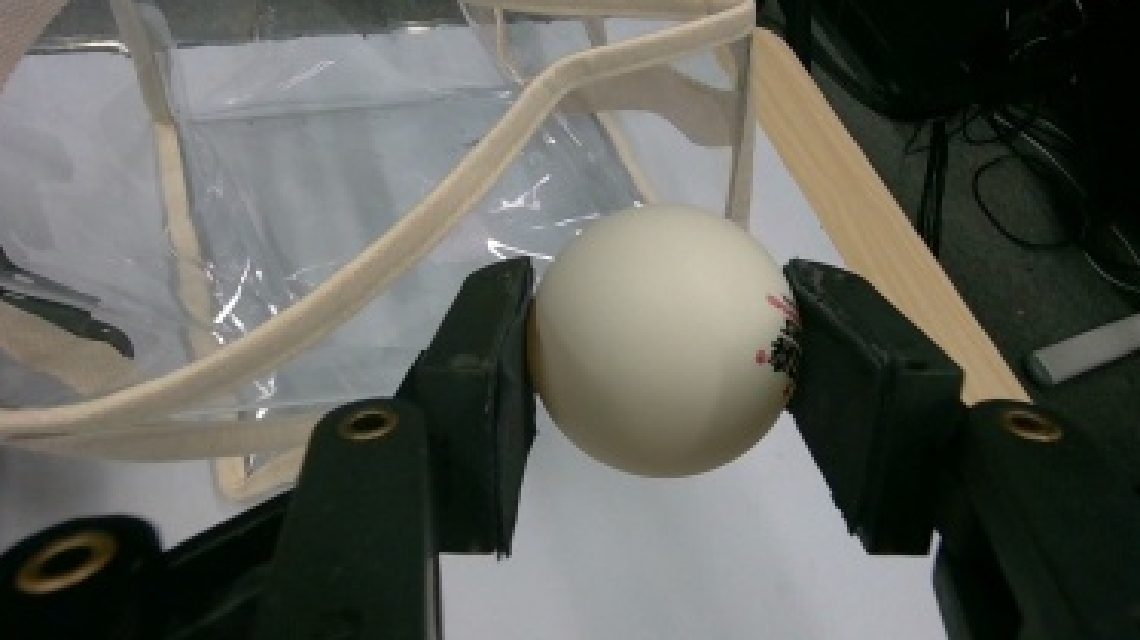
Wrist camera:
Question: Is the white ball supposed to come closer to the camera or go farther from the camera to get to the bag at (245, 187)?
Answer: farther

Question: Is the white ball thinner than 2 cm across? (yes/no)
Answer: no

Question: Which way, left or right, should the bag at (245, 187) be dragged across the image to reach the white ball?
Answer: right

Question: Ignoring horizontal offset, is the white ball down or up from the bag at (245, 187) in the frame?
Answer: down

